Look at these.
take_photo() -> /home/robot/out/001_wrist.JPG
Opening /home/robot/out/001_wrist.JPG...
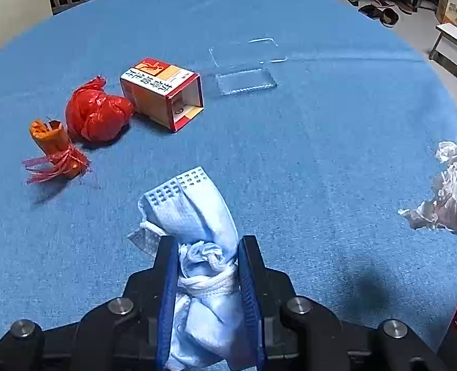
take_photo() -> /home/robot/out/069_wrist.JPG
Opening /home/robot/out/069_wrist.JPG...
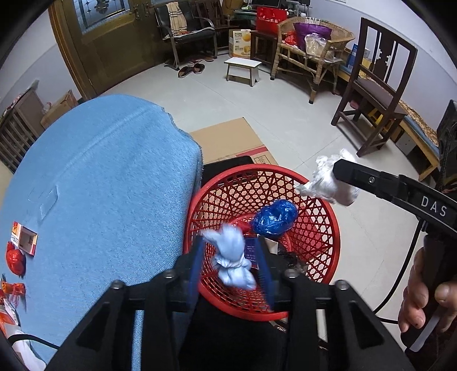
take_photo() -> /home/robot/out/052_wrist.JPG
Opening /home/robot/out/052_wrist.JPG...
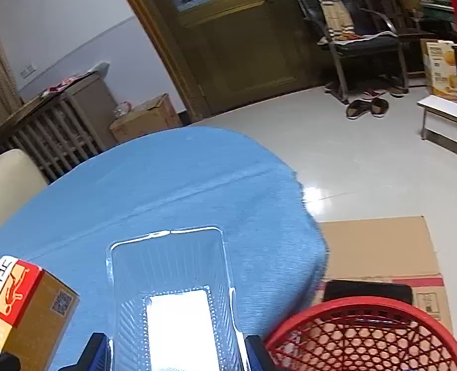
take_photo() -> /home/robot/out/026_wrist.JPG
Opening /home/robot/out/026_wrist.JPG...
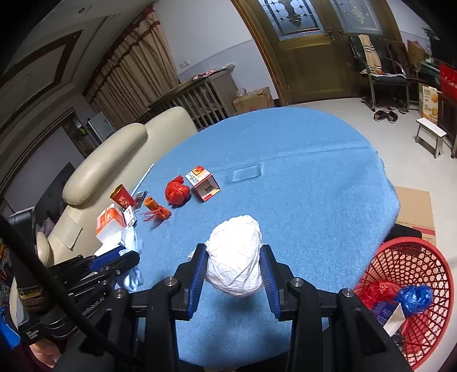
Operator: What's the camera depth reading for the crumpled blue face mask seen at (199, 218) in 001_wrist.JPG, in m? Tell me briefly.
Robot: The crumpled blue face mask seen at (199, 218) in 001_wrist.JPG sits about 0.12 m away.
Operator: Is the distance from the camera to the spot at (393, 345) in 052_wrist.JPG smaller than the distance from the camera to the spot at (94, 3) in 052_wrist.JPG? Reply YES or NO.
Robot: YES
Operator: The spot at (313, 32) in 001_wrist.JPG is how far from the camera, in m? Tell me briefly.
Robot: 0.46 m or so.
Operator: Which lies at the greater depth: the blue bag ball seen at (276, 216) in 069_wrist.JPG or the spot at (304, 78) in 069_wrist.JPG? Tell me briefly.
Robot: The spot at (304, 78) in 069_wrist.JPG is the more distant one.
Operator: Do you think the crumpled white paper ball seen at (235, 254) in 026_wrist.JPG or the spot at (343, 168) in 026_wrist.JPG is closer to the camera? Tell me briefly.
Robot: The crumpled white paper ball seen at (235, 254) in 026_wrist.JPG is closer.
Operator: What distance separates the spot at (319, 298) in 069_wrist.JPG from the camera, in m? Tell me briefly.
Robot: Maybe 0.06 m.
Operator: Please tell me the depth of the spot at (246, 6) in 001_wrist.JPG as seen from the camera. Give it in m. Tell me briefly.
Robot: 0.53 m or so.
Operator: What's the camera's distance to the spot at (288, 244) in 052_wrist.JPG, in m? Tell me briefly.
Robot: It's roughly 0.31 m from the lens.
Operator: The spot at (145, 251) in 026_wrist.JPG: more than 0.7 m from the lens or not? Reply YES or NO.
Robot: NO
